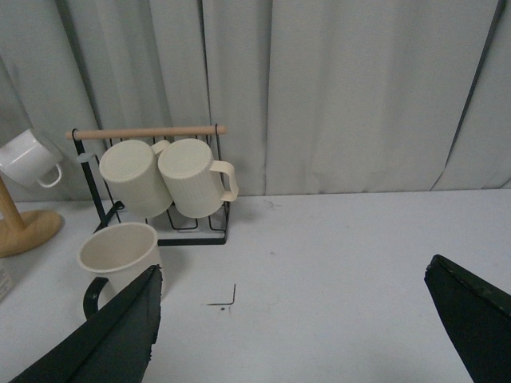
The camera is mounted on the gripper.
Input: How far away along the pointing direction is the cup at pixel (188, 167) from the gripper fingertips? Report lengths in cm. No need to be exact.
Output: 31
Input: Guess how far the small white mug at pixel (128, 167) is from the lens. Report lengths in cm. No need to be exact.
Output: 43
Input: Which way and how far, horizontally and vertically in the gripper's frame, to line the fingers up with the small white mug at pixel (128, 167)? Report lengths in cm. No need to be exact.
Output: left 18, then down 11
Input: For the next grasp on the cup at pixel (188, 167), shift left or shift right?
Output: left
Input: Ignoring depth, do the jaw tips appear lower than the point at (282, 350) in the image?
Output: no
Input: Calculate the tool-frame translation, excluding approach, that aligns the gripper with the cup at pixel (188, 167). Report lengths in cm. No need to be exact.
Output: left 10, then down 11
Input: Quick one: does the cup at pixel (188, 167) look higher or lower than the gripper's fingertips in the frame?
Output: higher
